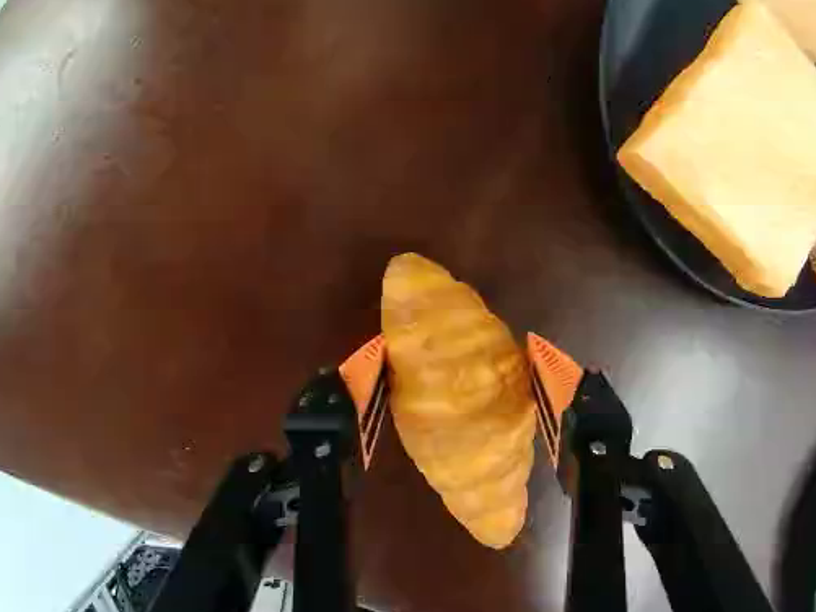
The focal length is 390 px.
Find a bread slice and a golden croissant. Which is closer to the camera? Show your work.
Bread slice: at (748, 150), depth ≈ 19.0 cm
Golden croissant: at (463, 404), depth ≈ 15.7 cm
Comparison: 15.7 < 19.0
Answer: golden croissant
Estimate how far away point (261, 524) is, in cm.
11.1
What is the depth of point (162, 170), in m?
0.174
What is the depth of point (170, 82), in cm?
17.3
